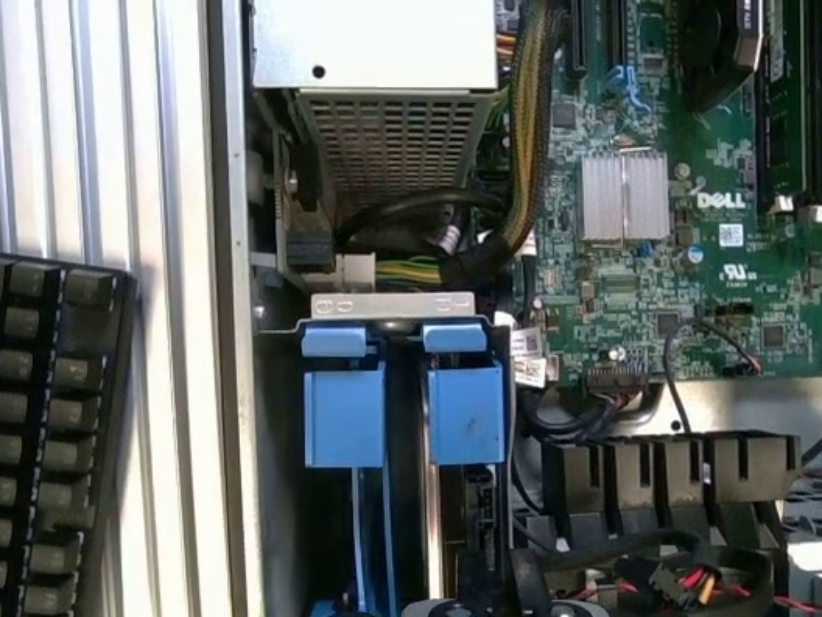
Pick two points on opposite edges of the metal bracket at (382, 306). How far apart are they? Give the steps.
Actual size ≈ 4.4 cm
Edges: (312, 307), (473, 305)
Size in pixels = √((473 − 312)² + (307 − 305)²) = 161 px
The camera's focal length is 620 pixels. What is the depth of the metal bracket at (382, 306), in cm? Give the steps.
Distance = focal length × actual size / size in pixels = 620 × 4.4 / 161 = 16.9 cm
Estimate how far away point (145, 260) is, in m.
0.32
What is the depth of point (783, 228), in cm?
32.1
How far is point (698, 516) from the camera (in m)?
0.24
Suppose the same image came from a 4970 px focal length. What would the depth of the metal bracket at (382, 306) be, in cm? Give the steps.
Distance = focal length × actual size / size in pixels = 4970 × 4.4 / 161 = 135.8 cm
